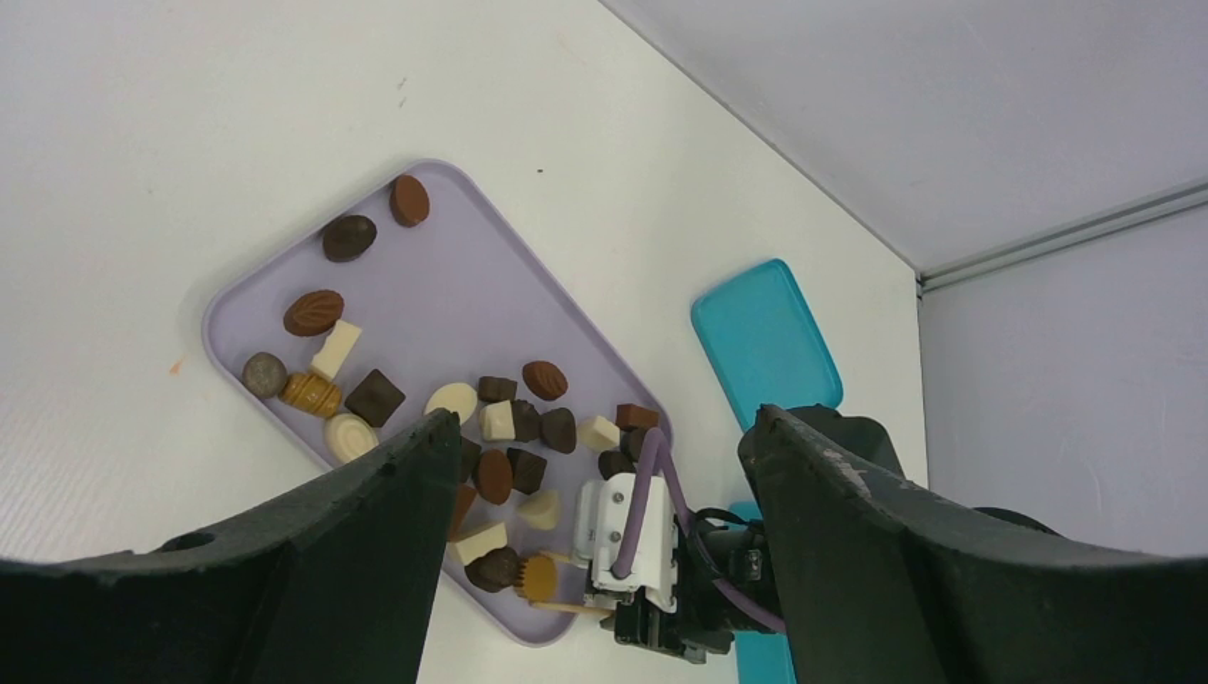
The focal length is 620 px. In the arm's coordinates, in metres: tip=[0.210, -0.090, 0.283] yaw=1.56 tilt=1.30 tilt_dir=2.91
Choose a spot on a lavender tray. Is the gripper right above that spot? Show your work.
Lavender tray: pixel (459, 305)
Where the gripper would land: (316, 504)
Error right in the picture ≈ 0.074 m
Error up in the picture ≈ 0.143 m
Picture right, in the arm's axes = (cos(yaw), sin(yaw)) = (cos(1.56), sin(1.56)) = (0.011, 1.000)
Picture up, in the arm's axes = (-sin(yaw), cos(yaw)) = (-1.000, 0.011)
Move = error right * picture right + error up * picture up = 0.074 * (0.011, 1.000) + 0.143 * (-1.000, 0.011) = (-0.142, 0.076) m
New position = tip + move = (0.210, -0.090) + (-0.142, 0.076) = (0.068, -0.014) m
Distance to move = sqrt((-0.142)^2 + 0.076^2) = 0.161 m
Lined up (within 0.02 m)? 0.161 >= 0.02, so no
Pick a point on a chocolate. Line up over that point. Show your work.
Chocolate: pixel (375, 399)
Where the gripper would land: (316, 504)
Error right in the picture ≈ 0.019 m
Error up in the picture ≈ 0.061 m
Picture right, in the arm's axes = (cos(yaw), sin(yaw)) = (cos(1.56), sin(1.56)) = (0.011, 1.000)
Picture up, in the arm's axes = (-sin(yaw), cos(yaw)) = (-1.000, 0.011)
Move = error right * picture right + error up * picture up = 0.019 * (0.011, 1.000) + 0.061 * (-1.000, 0.011) = (-0.061, 0.020) m
New position = tip + move = (0.210, -0.090) + (-0.061, 0.020) = (0.149, -0.070) m
Distance to move = sqrt((-0.061)^2 + 0.020^2) = 0.064 m
Lined up before moving (within 0.02 m)? 0.064 >= 0.02, so no
